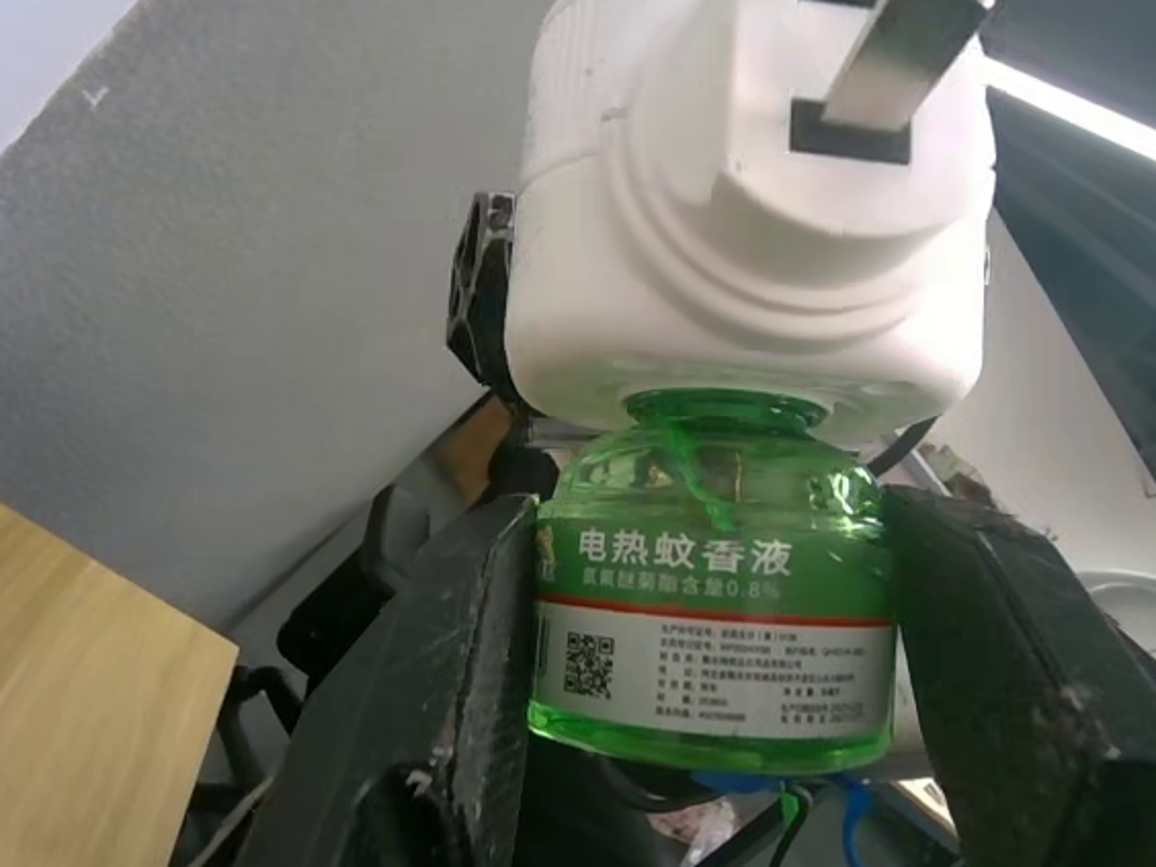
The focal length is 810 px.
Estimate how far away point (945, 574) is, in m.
0.081
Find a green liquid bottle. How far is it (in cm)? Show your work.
Location: (712, 574)
Edge pixels: (709, 770), (723, 396)
Apparent size = √((723 - 709)² + (770 - 396)²) = 374 px
Real size ≈ 4.1 cm
Distance = focal length · real size / apparent size = 810 · 4.1 / 374 = 8.9 cm
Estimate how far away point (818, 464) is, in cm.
9.3
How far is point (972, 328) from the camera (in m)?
0.092
